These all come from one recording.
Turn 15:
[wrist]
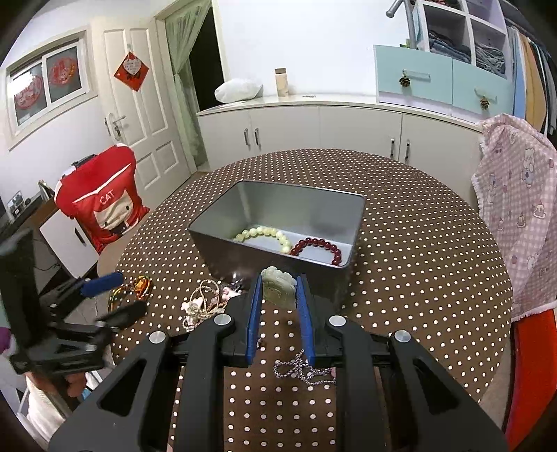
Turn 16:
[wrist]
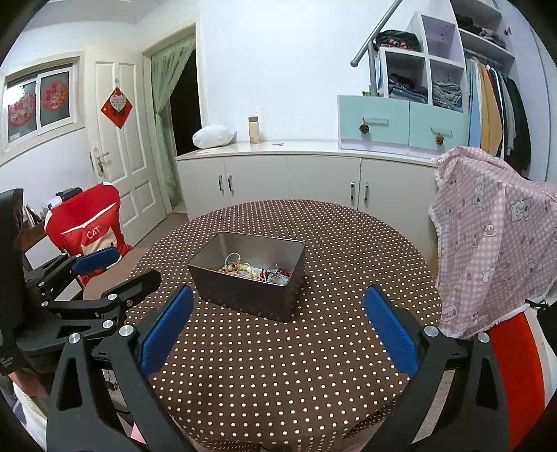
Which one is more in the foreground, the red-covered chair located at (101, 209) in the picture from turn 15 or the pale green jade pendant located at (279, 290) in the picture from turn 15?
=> pale green jade pendant
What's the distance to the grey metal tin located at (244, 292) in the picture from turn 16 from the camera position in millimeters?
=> 247
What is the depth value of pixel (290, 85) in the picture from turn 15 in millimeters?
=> 1230
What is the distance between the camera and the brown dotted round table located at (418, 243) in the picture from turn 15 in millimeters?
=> 213
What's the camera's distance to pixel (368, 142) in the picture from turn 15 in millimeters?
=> 839
